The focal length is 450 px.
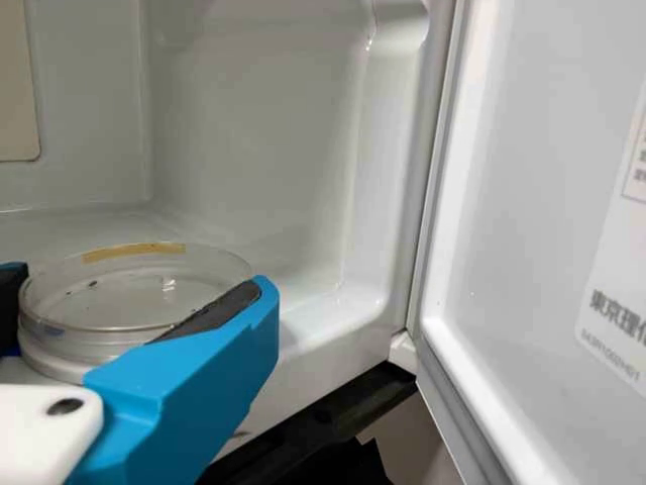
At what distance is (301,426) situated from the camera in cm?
15.4

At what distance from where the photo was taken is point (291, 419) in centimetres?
15.5

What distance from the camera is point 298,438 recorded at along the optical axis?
0.495ft

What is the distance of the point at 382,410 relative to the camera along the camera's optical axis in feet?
0.54

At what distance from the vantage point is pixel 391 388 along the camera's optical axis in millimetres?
172

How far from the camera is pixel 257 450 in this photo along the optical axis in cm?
14.4

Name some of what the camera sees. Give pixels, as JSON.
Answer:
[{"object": "yellowish strip", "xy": [132, 252]}, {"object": "clear dish", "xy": [112, 325]}]

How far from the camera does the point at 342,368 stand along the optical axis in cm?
15.8

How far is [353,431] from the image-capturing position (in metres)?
0.16

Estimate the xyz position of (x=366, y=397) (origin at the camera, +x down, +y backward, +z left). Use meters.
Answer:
(0.057, -0.167, -0.016)
